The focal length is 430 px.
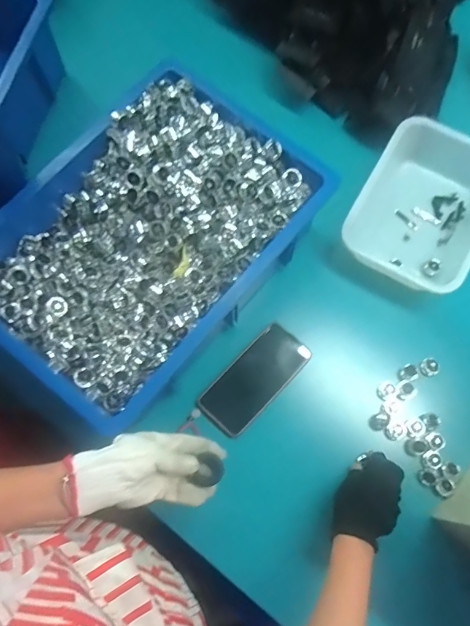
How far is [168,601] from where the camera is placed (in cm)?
39.6

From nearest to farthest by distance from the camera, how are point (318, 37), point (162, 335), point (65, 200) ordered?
1. point (162, 335)
2. point (65, 200)
3. point (318, 37)

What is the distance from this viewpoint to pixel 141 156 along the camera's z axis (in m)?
0.636

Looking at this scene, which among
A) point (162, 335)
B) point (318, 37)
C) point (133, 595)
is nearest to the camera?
point (133, 595)

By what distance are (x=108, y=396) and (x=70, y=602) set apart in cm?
29.4

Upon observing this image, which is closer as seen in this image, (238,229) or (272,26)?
(238,229)

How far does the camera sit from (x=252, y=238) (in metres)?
0.597

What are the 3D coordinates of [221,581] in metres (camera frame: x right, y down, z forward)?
(-0.019, 0.371, 0.540)

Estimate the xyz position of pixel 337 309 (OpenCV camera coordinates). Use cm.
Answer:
(18.5, -0.3, 76.8)

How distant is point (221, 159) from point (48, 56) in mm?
360

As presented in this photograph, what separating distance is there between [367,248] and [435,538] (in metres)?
0.427

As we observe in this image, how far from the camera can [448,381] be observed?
0.737 m

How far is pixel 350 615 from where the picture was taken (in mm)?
369

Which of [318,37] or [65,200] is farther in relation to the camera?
[318,37]

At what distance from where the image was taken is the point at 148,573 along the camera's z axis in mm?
413

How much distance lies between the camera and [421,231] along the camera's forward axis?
2.312 ft

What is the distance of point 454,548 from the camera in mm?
521

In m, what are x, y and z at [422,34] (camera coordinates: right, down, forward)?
(0.290, -0.419, 0.718)

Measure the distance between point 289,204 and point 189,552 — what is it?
0.502 metres

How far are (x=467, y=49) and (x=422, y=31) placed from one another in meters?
0.228

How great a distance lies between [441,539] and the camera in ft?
1.727

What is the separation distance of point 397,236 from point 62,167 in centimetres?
50.4

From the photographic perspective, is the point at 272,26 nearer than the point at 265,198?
No
